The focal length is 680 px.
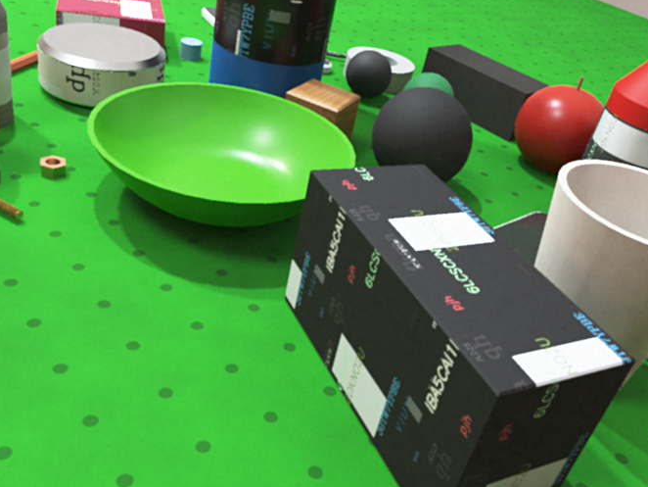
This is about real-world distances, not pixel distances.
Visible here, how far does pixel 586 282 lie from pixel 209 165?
0.241 meters

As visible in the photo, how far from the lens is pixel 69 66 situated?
17.56 inches

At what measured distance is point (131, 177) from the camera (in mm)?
331

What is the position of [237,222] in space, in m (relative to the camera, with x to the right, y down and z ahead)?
(-0.044, -0.011, 0.349)

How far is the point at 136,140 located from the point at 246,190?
71 mm

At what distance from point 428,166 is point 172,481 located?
0.840 feet

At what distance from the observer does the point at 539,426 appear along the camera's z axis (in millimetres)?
220

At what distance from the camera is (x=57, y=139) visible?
1.386 feet

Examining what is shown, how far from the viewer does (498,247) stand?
267 millimetres

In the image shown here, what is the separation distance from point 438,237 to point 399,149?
16.7cm

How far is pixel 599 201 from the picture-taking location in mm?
324

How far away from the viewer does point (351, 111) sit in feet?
1.549

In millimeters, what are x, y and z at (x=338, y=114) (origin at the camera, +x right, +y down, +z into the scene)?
(9, -86, 449)

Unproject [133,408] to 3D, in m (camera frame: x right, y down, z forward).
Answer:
(-0.073, 0.063, 0.260)

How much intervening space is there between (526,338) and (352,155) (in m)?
0.198

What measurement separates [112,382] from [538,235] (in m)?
0.272

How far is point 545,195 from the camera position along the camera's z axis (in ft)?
1.611

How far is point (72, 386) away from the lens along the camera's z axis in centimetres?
26.4
